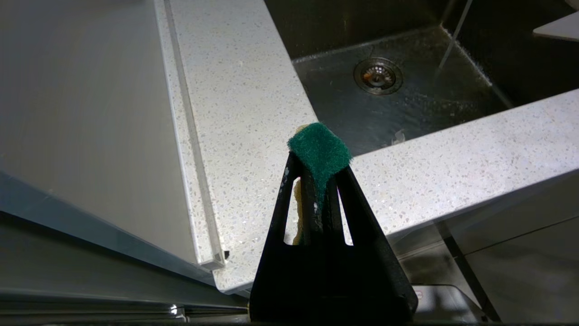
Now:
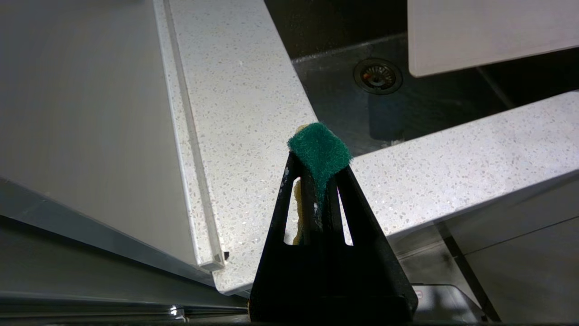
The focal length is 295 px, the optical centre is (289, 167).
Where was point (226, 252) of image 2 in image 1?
[226, 251]
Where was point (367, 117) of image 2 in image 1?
[367, 117]
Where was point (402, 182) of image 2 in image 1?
[402, 181]
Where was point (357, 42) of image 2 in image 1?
[357, 42]
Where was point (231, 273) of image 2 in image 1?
[231, 272]
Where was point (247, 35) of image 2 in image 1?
[248, 35]
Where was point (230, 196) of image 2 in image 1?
[231, 196]
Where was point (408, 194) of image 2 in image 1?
[408, 193]
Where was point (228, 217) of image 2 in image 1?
[229, 216]
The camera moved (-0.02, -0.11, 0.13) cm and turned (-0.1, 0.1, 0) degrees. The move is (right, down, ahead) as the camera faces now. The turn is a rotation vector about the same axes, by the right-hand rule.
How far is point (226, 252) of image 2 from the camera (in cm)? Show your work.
Same point in image 1: (226, 251)
Lens distortion: small
Corrected for the turn = (226, 251) rotated by (0.1, -0.1, 0) degrees = (225, 250)
Parallax in y = 250 - 252 = -2 px, too small to triangulate
Estimated depth ≈ 30.5 cm
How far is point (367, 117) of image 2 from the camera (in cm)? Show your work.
Same point in image 1: (367, 117)
Lens distortion: small
Corrected for the turn = (367, 117) rotated by (0.1, -0.1, 0) degrees = (366, 116)
Parallax in x = 366 - 367 = -1 px, too small to triangulate
Estimated depth ≈ 65.8 cm
